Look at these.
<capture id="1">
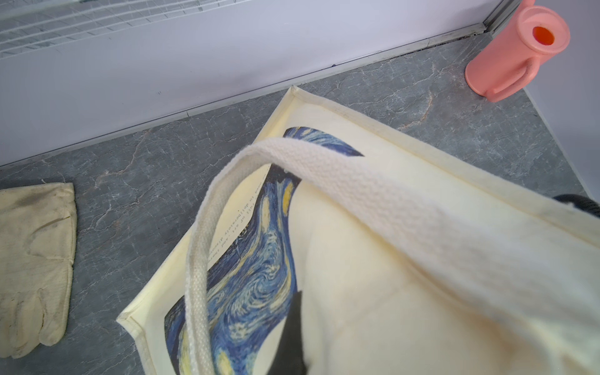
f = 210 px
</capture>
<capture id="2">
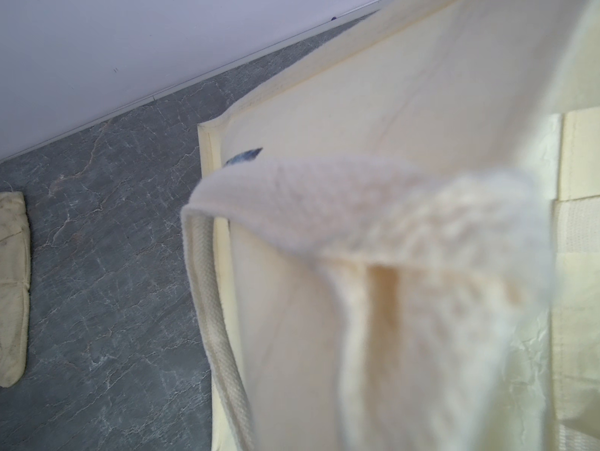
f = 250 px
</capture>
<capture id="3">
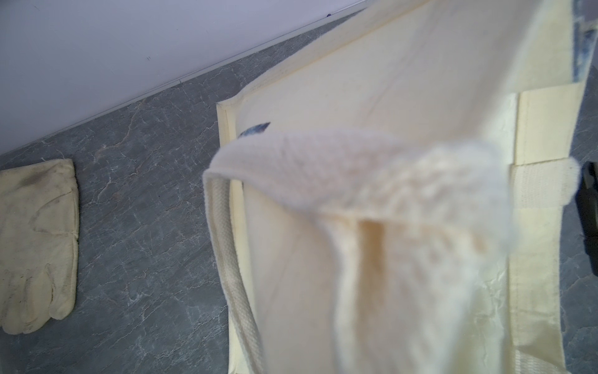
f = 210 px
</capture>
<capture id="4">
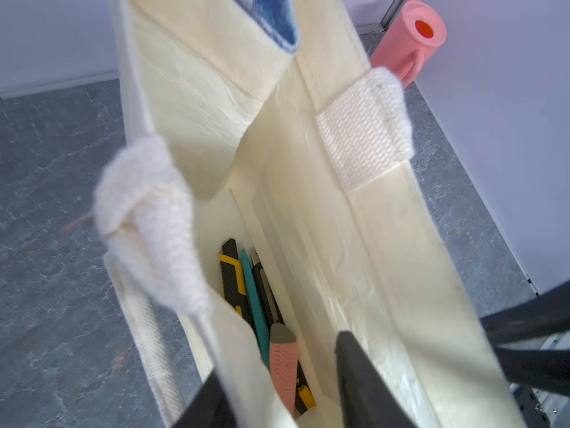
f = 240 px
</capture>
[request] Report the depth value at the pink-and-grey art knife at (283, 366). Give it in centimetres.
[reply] Roughly 29.8 centimetres.
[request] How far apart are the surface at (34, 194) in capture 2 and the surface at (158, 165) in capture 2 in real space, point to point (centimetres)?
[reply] ~18.7 centimetres
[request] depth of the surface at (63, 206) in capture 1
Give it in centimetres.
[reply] 36.3 centimetres from the camera.
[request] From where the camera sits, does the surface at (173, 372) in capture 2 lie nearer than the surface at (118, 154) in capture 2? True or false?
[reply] True.
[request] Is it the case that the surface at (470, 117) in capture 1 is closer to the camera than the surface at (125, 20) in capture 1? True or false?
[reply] False.
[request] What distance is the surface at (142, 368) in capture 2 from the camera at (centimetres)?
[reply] 32.3 centimetres, roughly.
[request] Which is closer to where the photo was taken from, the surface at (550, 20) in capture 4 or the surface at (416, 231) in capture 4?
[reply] The surface at (416, 231) in capture 4.
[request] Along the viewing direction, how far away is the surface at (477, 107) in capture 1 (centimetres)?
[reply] About 46.6 centimetres.
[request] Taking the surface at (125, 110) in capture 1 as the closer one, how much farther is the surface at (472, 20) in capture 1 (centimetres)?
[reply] By about 12.2 centimetres.
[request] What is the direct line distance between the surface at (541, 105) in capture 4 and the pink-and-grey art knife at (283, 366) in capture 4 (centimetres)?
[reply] It comes to 58.3 centimetres.
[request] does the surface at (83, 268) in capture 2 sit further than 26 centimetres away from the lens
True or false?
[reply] True.
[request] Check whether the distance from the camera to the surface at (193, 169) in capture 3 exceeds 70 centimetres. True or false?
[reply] False.
